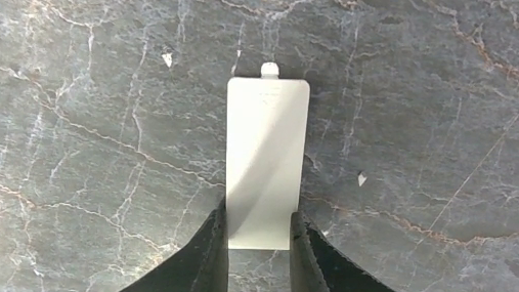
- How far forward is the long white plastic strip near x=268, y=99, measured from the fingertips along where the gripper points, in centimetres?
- 1.7 centimetres
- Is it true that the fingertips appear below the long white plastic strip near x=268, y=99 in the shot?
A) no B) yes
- B)
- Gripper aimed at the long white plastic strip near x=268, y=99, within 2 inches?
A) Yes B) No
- A)
